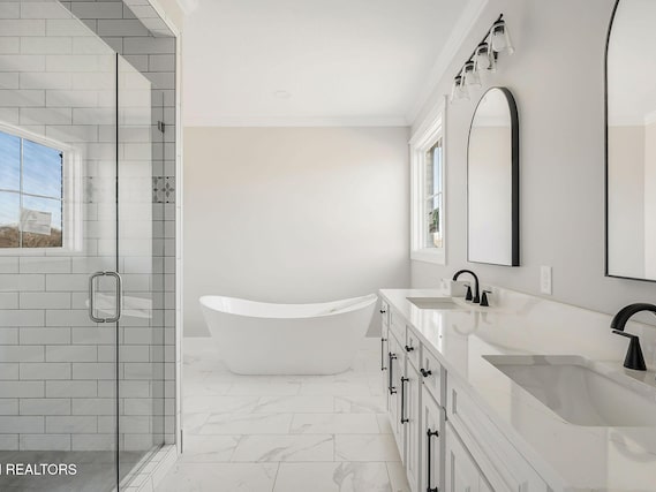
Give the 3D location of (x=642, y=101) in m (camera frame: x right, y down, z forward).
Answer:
(0.83, -0.38, 1.08)

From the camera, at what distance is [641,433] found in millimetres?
649

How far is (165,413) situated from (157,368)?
256 mm

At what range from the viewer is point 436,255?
3444 mm

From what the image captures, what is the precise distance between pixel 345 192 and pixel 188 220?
1.73 m

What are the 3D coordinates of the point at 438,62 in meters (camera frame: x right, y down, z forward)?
(0.82, -1.36, 3.12)

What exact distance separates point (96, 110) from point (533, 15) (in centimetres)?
190

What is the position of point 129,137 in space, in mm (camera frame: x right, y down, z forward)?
(-956, -523, 2073)

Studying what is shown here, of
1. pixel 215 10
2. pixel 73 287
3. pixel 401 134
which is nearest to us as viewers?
pixel 73 287

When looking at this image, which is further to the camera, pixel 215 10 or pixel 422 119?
pixel 422 119

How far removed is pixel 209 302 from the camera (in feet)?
13.2

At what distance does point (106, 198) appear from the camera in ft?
6.23

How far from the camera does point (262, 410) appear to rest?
2944 mm

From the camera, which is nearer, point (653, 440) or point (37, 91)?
point (653, 440)

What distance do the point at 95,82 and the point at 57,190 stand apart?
0.52 m

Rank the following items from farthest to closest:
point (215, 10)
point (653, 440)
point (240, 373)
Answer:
point (240, 373) > point (215, 10) > point (653, 440)

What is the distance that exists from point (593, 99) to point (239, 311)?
3.65 metres

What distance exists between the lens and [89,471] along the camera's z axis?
173 cm

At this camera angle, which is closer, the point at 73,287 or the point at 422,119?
the point at 73,287

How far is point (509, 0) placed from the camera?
79.1 inches

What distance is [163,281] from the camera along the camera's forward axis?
228 centimetres

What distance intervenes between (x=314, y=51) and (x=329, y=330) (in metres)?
2.18

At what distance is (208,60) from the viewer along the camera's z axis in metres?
3.18
